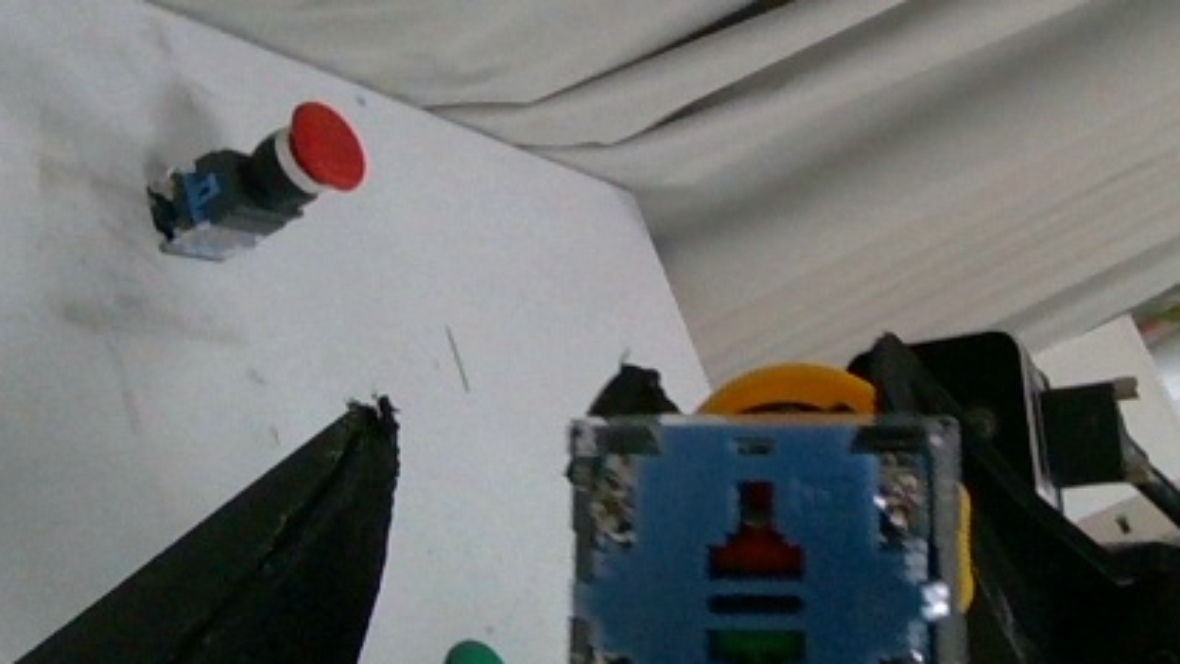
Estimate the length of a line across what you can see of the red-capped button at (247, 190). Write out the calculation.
Physical size ≈ 8.3 cm
Edges: (161, 235), (355, 135)
Apparent size = √((355 − 161)² + (235 − 135)²) = 218 px
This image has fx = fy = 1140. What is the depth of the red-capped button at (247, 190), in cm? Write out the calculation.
Distance = focal length × physical size / apparent size = 1140 × 8.3 / 218 = 43.4 cm
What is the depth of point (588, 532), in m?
0.091
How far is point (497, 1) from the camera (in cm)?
57.8
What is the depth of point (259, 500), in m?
0.084
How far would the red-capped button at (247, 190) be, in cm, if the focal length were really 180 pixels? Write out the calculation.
Distance = focal length × physical size / apparent size = 180 × 8.3 / 218 = 6.9 cm
